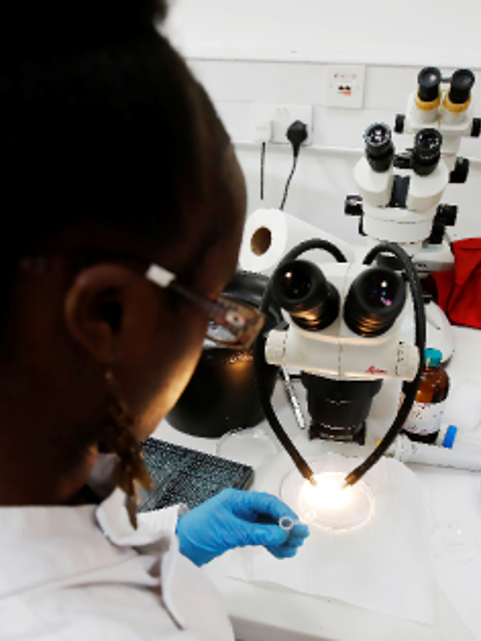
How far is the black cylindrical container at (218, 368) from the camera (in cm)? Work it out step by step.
Endpoints: (266, 275), (194, 436)
Physical span ~ 34.3 cm
Apparent span = sqrt((266 - 194)**2 + (436 - 275)**2) = 176 px
Focal length ~ 580 px
Depth = focal length * physical span / apparent span = 580 * 34.3 / 176 = 113.0 cm
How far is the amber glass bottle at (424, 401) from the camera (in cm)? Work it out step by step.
Endpoints: (440, 351), (414, 440)
Physical span ~ 17.3 cm
Apparent span = sqrt((440 - 414)**2 + (440 - 351)**2) = 93 px
Depth = focal length * physical span / apparent span = 580 * 17.3 / 93 = 107.9 cm
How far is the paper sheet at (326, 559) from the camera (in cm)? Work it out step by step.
Endpoints: (213, 562), (430, 562)
Physical span ~ 33.3 cm
Apparent span = 430 - 213 = 217 px
Depth = focal length * physical span / apparent span = 580 * 33.3 / 217 = 89.0 cm
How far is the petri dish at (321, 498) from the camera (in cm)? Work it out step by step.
Endpoints: (281, 499), (374, 499)
Physical span ~ 15.8 cm
Apparent span = 374 - 281 = 93 px
Depth = focal length * physical span / apparent span = 580 * 15.8 / 93 = 98.5 cm
